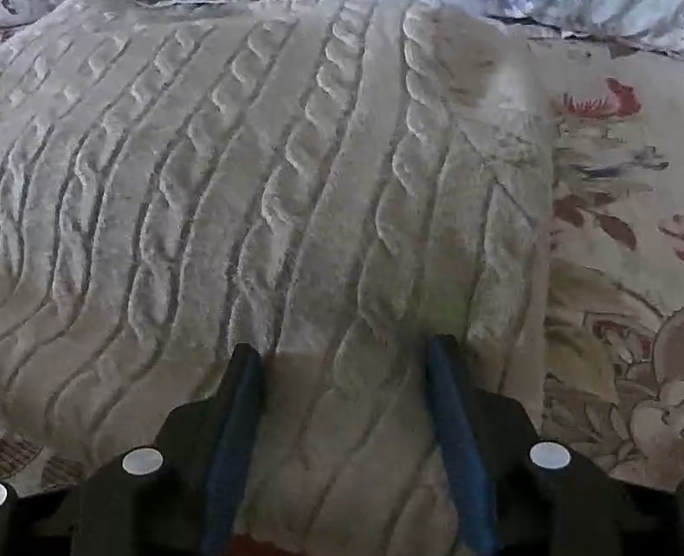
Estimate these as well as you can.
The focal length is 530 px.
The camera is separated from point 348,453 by 10.5 centimetres.
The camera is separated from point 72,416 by 11.4 centimetres.
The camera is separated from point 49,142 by 14.2 centimetres.
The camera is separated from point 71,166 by 13.7 centimetres.
